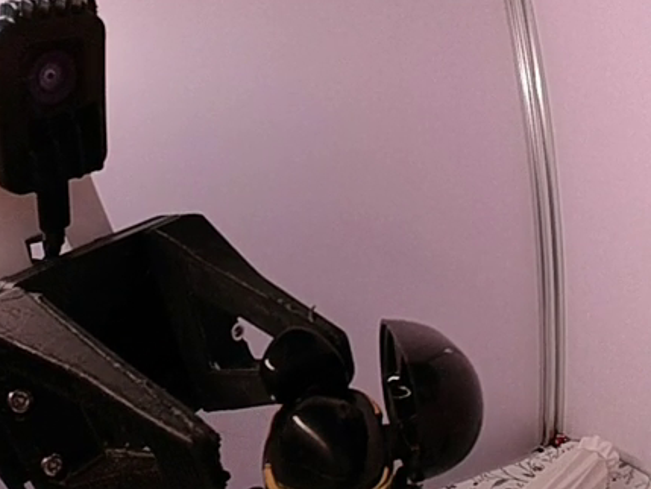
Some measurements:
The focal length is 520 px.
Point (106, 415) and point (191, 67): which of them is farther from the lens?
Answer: It's point (191, 67).
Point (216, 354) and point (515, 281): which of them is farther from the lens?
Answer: It's point (515, 281).
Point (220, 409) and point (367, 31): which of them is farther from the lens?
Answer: It's point (367, 31).
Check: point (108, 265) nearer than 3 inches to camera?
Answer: No
